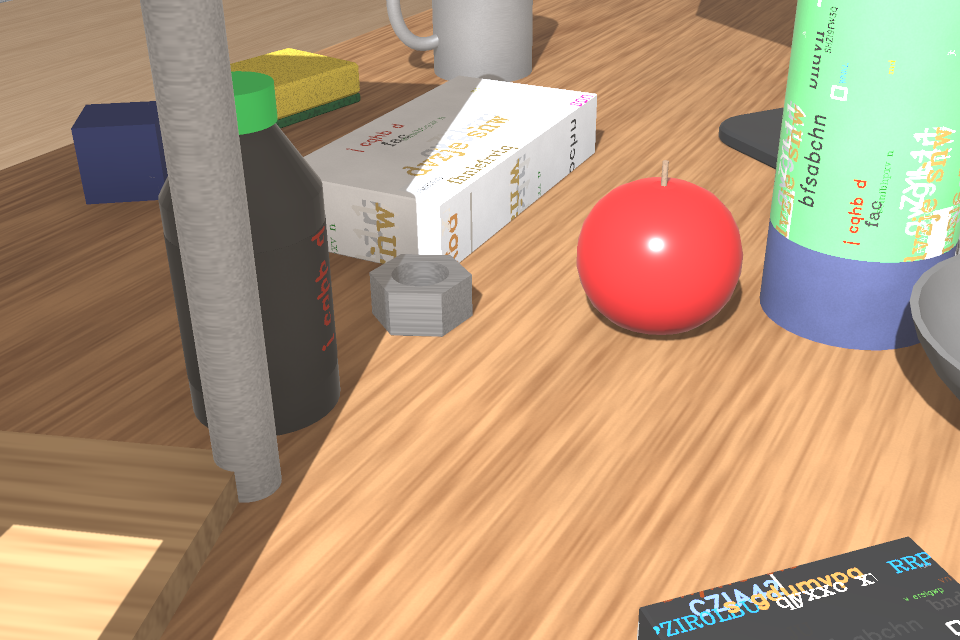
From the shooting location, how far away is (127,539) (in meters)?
0.319

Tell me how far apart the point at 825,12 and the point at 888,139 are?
0.052 m

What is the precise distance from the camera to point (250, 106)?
34.4 centimetres

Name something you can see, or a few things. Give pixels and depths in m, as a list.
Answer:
- block (120, 152): 0.575 m
- nut (421, 302): 0.443 m

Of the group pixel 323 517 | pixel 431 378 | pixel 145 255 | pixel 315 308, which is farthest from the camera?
pixel 145 255

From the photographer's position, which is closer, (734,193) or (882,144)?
(882,144)

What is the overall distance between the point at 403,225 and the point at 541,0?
60.8 cm

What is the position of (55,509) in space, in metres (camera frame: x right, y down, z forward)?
(-0.132, 0.059, 0.332)

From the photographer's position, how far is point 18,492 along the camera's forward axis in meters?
0.339

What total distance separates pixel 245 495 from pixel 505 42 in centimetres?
50.3

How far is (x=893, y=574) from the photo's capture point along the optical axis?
280 millimetres

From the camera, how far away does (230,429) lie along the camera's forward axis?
34.0 centimetres

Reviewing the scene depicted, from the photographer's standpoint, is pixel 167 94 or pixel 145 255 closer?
pixel 167 94

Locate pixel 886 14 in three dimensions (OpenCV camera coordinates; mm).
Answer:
(144, -108, 376)

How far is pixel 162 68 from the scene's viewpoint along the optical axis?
11.23 inches

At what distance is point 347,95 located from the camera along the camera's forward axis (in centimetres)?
73.7

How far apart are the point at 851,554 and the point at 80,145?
17.76 inches

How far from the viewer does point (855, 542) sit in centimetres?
33.3
